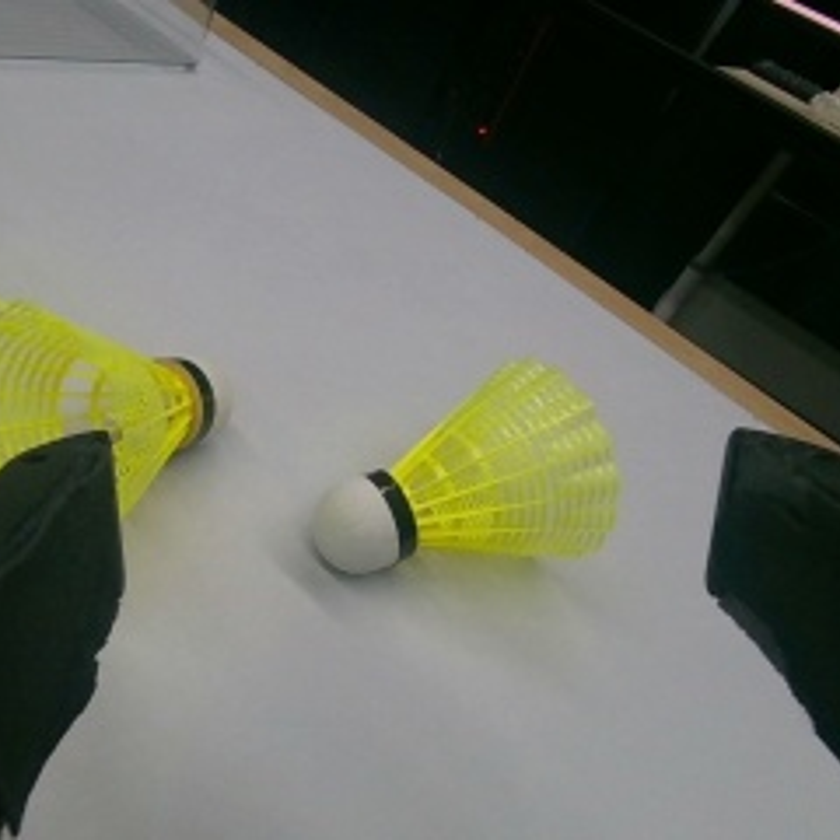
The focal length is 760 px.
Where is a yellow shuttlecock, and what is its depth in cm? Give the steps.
Pixel: (502, 488)
Endpoints: (367, 473), (611, 453)
Apparent size = sqrt((611 - 367)^2 + (473 - 453)^2) = 245 px
Physical size ≈ 6.8 cm
Distance from the camera = focal length * physical size / apparent size = 760 * 6.8 / 245 = 21.1 cm
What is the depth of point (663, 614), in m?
0.258
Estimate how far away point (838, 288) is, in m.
1.510
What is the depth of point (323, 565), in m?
0.216
